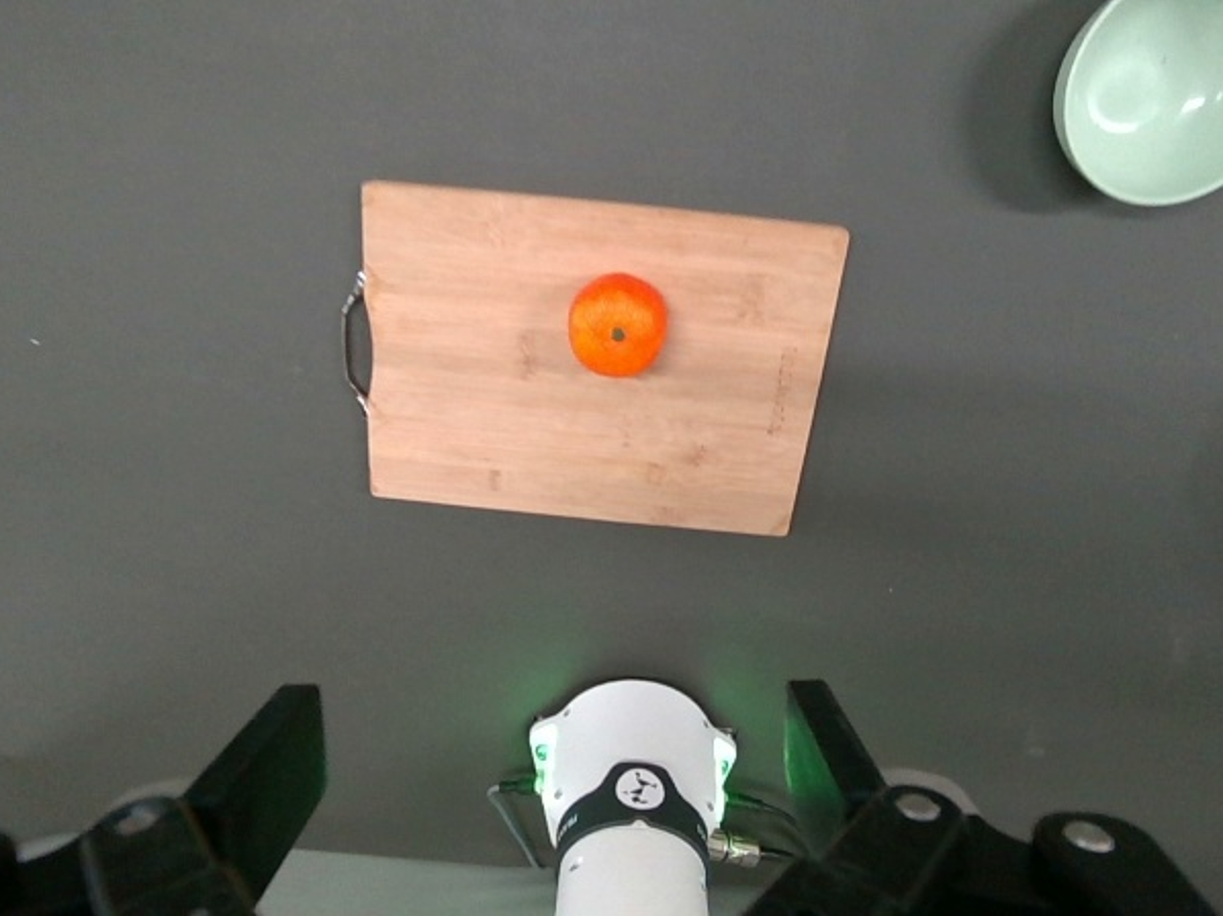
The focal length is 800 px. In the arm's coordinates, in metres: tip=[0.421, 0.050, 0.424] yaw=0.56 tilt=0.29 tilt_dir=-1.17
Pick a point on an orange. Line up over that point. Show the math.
Orange: pixel (620, 326)
Where the gripper would land: (616, 319)
Error right in the image: about 0.002 m
Error up in the image: about -0.004 m
Image right, in the arm's axes = (cos(yaw), sin(yaw)) = (cos(0.56), sin(0.56)) = (0.847, 0.531)
Image up, in the arm's axes = (-sin(yaw), cos(yaw)) = (-0.531, 0.847)
Move = error right * image right + error up * image up = 0.002 * (0.847, 0.531) + (-0.004) * (-0.531, 0.847) = (0.004, -0.002) m
Goal = tip + move = (0.421, 0.050) + (0.004, -0.002) = (0.425, 0.048) m
Length of the move = sqrt(0.004^2 + (-0.002)^2) = 0.004 m
Lined up already (within 0.02 m)? 0.004 < 0.02, so yes
